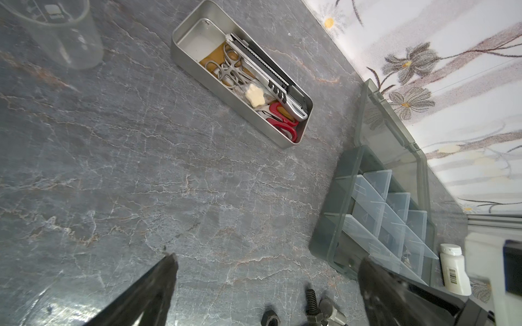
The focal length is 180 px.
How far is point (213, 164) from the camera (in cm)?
22.5
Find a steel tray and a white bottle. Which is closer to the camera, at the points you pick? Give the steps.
Steel tray: pixel (223, 97), depth ≈ 23.4 cm
White bottle: pixel (453, 268), depth ≈ 46.5 cm
Compare the depths: 23.4 < 46.5
Closer: steel tray
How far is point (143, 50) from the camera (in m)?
0.203
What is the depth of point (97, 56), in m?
0.178
